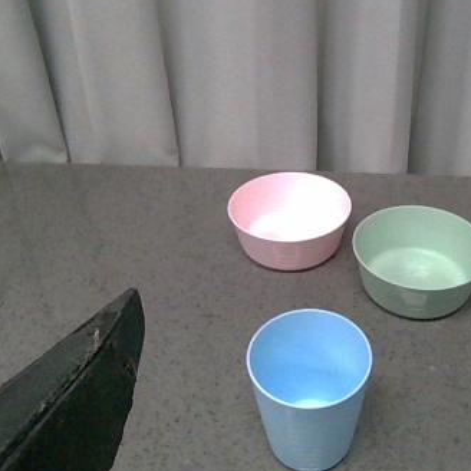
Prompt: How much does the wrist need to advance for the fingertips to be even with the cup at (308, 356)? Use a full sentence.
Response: Ignoring sideways offset, the cup at (308, 356) is ahead of the fingertips along the tool axis by 204 mm.

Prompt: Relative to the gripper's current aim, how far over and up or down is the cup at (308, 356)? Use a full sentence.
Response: To center the cup at (308, 356) on the tool axis, the gripper moves 17 mm to the left and 236 mm down.

